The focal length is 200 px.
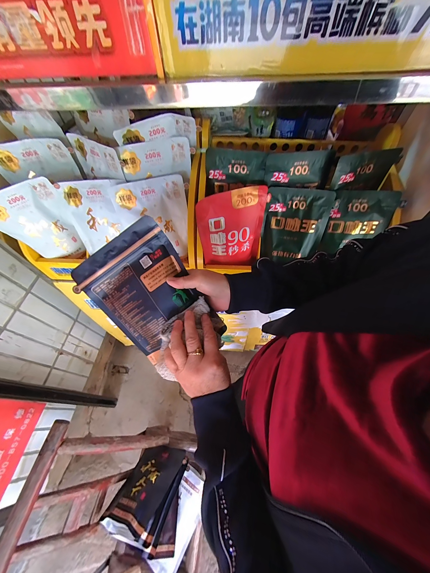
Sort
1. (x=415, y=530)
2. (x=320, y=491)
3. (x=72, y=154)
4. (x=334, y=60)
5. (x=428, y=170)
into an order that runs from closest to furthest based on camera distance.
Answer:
(x=415, y=530), (x=320, y=491), (x=334, y=60), (x=428, y=170), (x=72, y=154)

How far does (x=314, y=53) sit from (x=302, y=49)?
15 millimetres

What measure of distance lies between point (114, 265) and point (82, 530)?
2.438 ft

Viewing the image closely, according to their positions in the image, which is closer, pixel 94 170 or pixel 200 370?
pixel 200 370

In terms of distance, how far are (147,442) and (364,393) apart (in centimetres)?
77.2

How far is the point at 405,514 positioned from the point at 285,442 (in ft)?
0.283

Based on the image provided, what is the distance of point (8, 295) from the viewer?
65.6 cm

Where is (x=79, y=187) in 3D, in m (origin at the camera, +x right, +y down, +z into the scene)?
(-0.336, -0.245, 0.506)

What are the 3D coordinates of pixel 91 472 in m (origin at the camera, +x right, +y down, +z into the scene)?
(-0.552, 0.833, 0.915)

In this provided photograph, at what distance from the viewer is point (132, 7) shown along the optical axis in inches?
9.07

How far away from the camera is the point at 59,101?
291 millimetres

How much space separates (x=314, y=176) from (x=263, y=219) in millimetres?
155

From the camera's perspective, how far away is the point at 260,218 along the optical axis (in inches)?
20.40

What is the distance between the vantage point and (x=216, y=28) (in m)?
0.240

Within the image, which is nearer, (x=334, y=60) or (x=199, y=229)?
(x=334, y=60)

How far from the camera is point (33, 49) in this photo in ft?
0.861

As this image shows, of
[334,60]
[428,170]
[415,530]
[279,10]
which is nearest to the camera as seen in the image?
[415,530]

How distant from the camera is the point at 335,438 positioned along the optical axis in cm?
15.7

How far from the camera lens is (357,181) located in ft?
1.675

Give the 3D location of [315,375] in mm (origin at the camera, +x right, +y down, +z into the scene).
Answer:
(96, 84, 194)

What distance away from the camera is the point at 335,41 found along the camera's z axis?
0.239m

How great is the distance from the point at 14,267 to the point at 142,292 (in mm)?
650
